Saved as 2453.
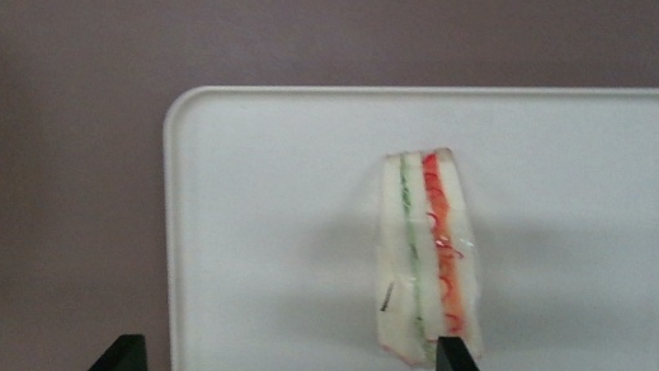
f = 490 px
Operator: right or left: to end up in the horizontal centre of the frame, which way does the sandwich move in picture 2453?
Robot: Left
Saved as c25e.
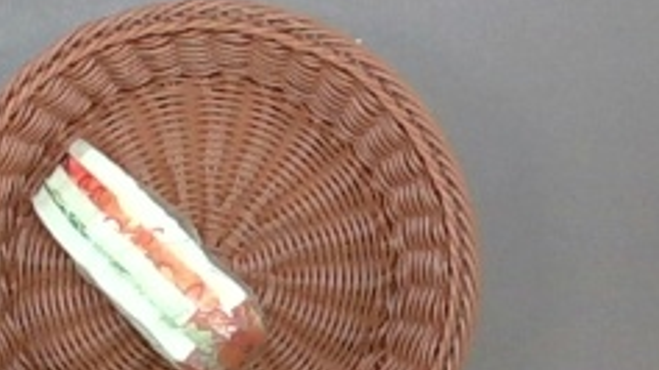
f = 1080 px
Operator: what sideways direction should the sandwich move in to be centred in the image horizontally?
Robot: Right
